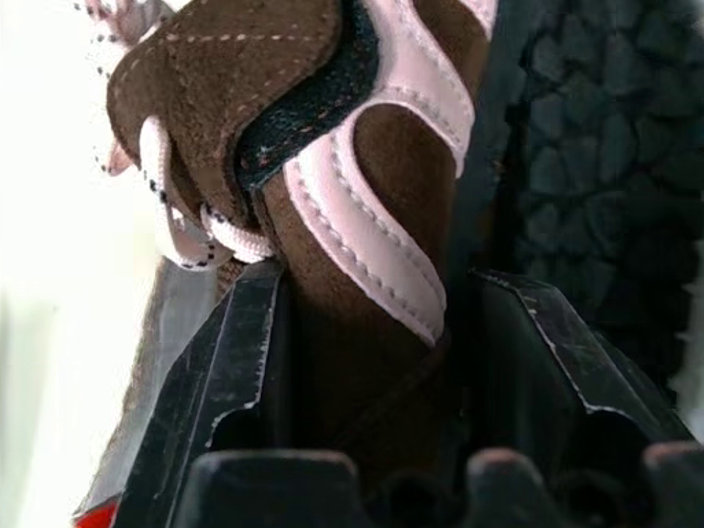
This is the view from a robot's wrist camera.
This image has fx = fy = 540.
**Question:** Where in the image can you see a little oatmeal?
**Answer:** not in frame

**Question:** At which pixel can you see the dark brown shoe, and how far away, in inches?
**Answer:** <365, 132>, 3.2 inches

